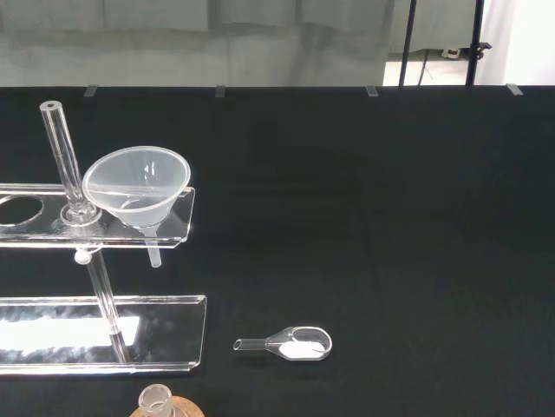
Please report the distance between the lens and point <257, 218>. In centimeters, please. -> 74.6
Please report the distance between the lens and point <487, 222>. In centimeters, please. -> 74.9
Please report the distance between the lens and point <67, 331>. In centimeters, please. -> 59.4
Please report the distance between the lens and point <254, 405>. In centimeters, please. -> 53.2
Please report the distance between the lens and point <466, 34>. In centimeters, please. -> 137.7
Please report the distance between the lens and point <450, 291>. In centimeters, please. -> 65.1
